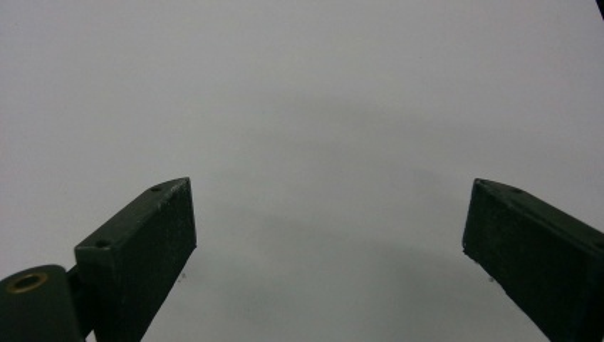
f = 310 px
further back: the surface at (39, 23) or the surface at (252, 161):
surface at (39, 23)
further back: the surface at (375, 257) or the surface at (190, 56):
surface at (190, 56)
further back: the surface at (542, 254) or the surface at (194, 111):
surface at (194, 111)
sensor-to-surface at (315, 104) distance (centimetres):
16.2
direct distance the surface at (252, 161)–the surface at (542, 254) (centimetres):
11.0
